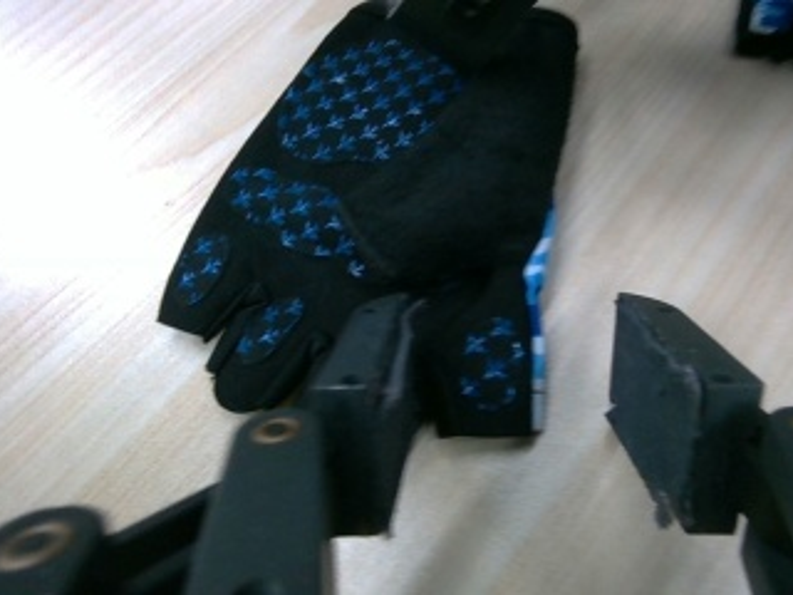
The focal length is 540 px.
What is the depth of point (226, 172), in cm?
13.6
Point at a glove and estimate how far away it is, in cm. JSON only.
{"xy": [380, 197], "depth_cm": 11.9}
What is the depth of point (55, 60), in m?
0.18
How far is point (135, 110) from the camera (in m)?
0.17
